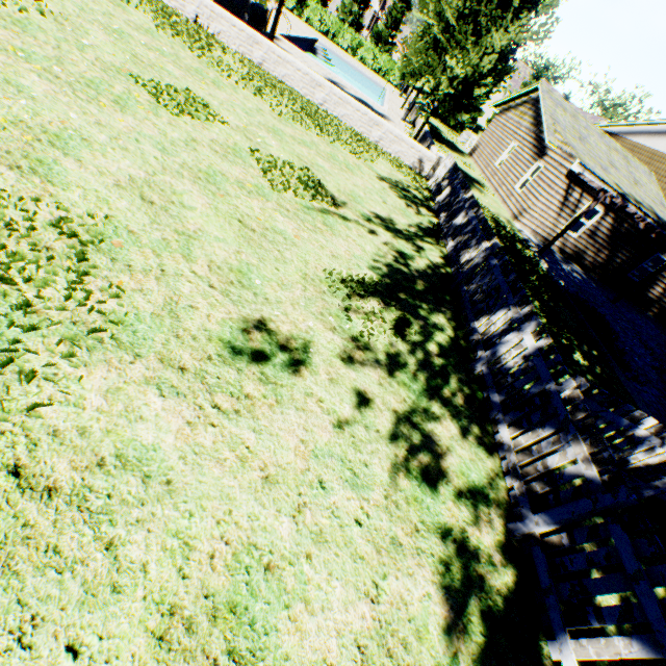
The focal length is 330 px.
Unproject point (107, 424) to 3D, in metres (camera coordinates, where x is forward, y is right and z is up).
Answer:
(2.49, -1.69, -0.68)

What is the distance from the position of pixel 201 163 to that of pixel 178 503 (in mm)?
5361

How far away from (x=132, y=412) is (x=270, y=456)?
3.83 feet

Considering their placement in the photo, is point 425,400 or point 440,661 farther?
point 425,400

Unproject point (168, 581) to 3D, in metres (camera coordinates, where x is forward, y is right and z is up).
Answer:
(2.10, -1.04, -1.56)

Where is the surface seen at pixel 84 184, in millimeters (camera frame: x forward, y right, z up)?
(3998, -2980, 1780)

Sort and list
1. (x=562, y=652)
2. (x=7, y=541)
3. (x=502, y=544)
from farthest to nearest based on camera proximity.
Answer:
(x=502, y=544)
(x=562, y=652)
(x=7, y=541)

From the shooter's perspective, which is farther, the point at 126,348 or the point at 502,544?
the point at 502,544

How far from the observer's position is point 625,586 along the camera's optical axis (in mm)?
2697

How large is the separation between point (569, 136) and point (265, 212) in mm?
20746

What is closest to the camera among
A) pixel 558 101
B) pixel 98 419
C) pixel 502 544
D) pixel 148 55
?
pixel 98 419

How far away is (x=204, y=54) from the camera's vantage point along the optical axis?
9.68 m

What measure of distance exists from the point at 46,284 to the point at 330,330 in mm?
2950

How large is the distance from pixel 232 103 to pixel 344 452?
353 inches

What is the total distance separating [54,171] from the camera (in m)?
3.90

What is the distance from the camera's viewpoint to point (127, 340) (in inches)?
118

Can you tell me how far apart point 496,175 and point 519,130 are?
3256 mm

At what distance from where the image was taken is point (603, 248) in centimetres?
1752

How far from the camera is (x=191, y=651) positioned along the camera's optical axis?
1.95 metres

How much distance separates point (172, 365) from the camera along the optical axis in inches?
120

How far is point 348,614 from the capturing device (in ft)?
8.04

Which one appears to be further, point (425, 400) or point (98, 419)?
point (425, 400)

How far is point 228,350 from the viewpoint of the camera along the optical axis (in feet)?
11.3
